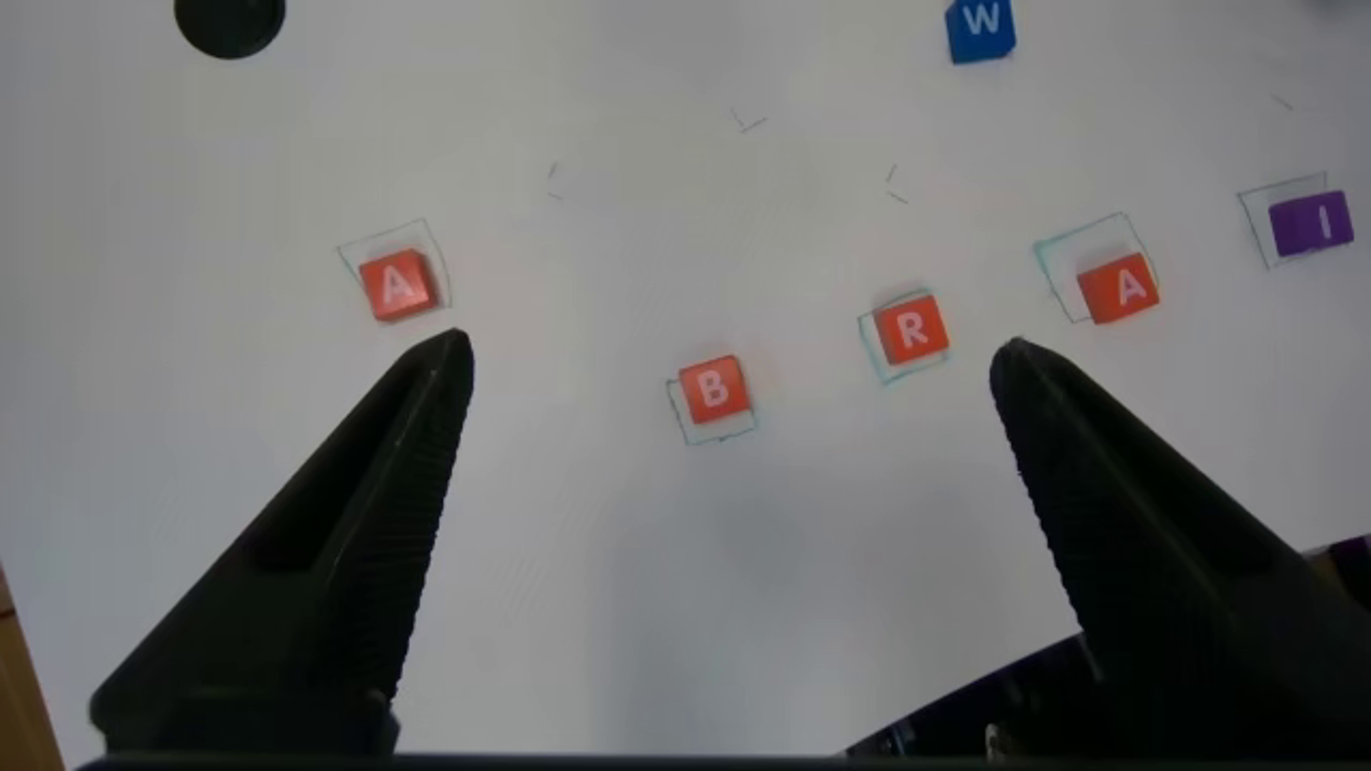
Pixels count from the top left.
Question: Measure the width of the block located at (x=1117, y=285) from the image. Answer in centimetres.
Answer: 3.4 centimetres.

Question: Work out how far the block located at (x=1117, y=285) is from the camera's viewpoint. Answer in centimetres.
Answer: 36.4 centimetres.

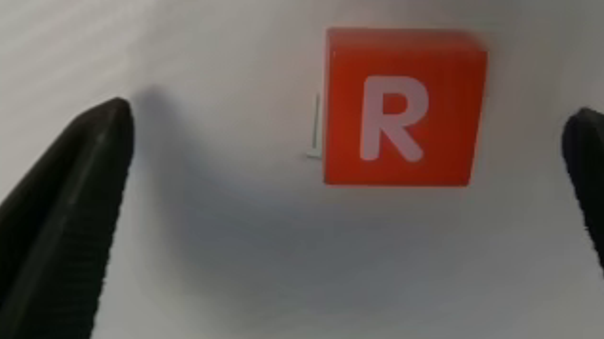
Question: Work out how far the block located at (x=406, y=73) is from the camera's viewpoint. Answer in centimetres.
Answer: 11.2 centimetres.

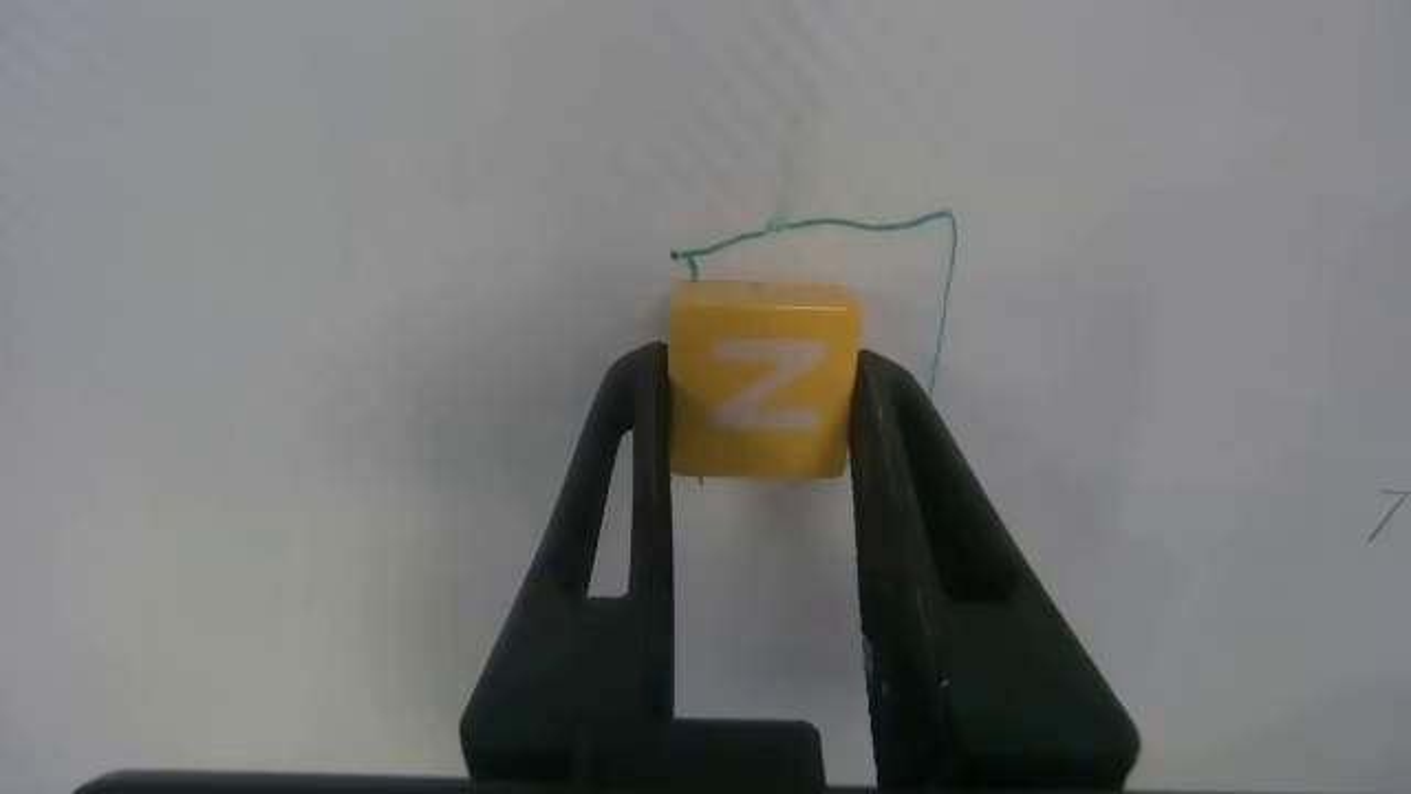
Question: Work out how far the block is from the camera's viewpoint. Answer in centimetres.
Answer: 11.1 centimetres.

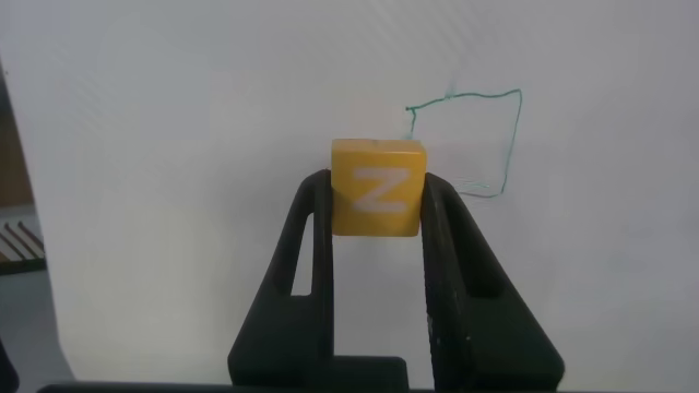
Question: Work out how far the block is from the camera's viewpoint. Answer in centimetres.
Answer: 11.1 centimetres.

